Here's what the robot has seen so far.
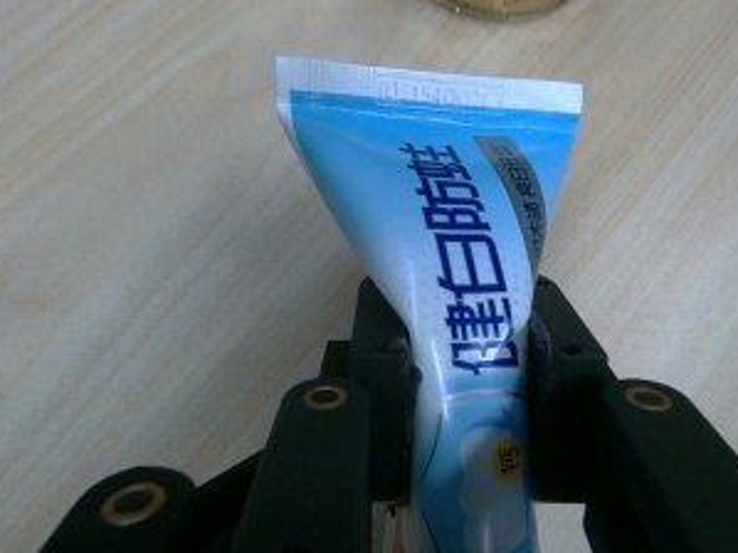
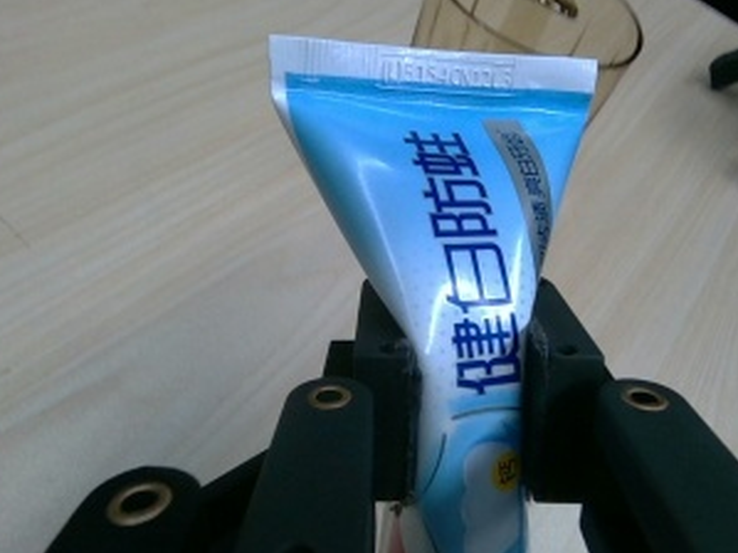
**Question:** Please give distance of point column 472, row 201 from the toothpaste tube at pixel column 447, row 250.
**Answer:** A string stretched from point column 472, row 201 to the toothpaste tube at pixel column 447, row 250 would measure 0.4 inches.

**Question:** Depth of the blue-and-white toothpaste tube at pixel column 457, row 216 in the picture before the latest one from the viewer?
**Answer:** The blue-and-white toothpaste tube at pixel column 457, row 216 in the picture before the latest one lies at roughly 3.3 inches from the camera.

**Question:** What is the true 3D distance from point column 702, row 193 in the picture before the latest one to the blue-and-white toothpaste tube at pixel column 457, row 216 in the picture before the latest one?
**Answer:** The vector from point column 702, row 193 in the picture before the latest one to the blue-and-white toothpaste tube at pixel column 457, row 216 in the picture before the latest one has a length of 4.0 inches.

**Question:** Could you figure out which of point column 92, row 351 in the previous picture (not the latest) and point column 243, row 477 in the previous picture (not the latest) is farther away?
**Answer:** Ranking point column 92, row 351 in the previous picture (not the latest) and point column 243, row 477 in the previous picture (not the latest) by depth, the farther comes out as point column 92, row 351 in the previous picture (not the latest).

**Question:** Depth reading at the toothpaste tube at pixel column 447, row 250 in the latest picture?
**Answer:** Along the camera's viewing axis, the toothpaste tube at pixel column 447, row 250 in the latest picture is 3.3 inches out.

